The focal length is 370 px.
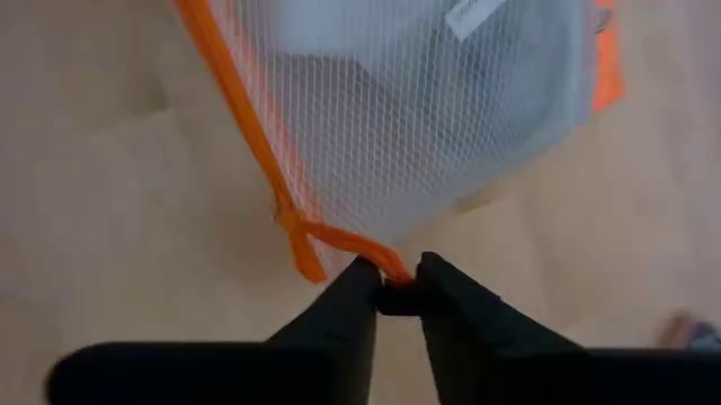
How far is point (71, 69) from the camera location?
180 mm

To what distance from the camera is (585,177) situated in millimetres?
249

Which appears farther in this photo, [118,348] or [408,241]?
[408,241]

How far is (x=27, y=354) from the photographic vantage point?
178 mm

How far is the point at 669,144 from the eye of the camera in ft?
0.873

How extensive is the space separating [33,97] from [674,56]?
1.322ft

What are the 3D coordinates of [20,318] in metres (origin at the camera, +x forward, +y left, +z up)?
(0.177, 0.166, -0.056)

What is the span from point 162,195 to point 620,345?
0.313 m

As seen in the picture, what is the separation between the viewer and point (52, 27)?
0.177 meters

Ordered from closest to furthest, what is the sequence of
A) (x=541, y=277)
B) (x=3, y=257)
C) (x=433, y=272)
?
(x=433, y=272) → (x=3, y=257) → (x=541, y=277)

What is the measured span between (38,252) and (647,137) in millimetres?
380

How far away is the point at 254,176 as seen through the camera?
200mm

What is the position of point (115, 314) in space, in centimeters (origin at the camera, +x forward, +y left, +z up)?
(18.6, 12.7, -5.7)

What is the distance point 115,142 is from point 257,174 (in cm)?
7.2

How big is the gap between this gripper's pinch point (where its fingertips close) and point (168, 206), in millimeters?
140

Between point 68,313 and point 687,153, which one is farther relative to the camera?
point 687,153

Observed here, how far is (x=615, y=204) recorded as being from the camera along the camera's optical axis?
255 mm

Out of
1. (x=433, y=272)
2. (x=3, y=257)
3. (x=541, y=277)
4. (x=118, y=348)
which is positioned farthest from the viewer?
(x=541, y=277)

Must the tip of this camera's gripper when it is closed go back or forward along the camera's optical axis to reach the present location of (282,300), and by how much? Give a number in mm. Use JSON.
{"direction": "forward", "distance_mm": 95}

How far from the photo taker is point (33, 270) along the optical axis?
17.7 centimetres

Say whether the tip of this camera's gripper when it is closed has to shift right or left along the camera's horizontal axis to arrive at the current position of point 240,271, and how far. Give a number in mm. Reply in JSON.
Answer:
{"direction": "left", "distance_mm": 77}

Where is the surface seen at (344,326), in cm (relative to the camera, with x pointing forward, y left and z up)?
(6.2, 0.3, -2.1)

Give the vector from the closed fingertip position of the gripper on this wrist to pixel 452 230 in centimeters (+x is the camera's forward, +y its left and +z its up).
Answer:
(11.7, -4.5, 0.3)

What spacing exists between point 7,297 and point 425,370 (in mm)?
223

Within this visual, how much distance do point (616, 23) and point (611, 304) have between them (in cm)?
19.7

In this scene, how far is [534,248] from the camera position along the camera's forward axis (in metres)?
0.240

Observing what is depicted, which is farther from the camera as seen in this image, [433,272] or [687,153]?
[687,153]
